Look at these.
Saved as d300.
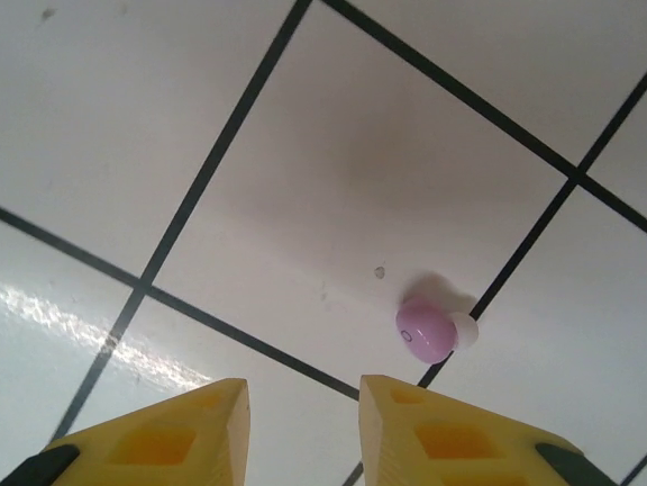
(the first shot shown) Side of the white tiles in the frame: left.
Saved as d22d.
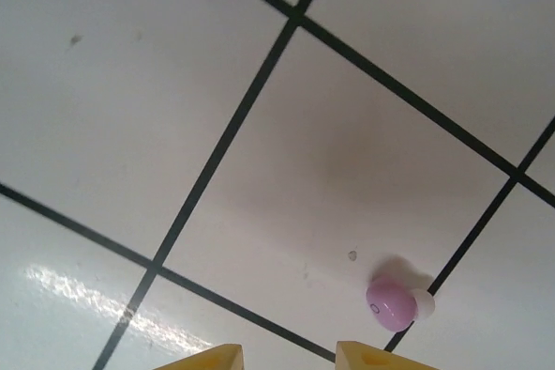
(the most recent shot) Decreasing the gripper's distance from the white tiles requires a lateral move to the left.
